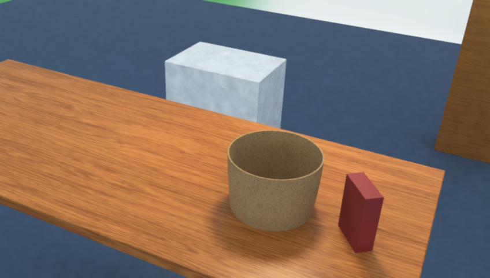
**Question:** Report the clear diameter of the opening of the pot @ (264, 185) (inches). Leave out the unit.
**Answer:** 8.3

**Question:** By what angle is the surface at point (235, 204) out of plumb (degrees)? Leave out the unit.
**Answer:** 6

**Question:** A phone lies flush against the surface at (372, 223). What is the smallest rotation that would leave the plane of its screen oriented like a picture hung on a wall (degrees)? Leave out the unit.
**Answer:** 0

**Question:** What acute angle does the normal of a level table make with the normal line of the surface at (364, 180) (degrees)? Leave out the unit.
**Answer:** 0

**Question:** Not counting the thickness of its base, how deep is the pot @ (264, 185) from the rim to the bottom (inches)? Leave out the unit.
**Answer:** 5.5

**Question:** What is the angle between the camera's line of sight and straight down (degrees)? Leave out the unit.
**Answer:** 61

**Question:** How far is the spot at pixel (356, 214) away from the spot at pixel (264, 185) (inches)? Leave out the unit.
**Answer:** 7.8

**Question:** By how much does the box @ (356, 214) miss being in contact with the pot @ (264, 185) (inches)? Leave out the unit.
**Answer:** 2.2

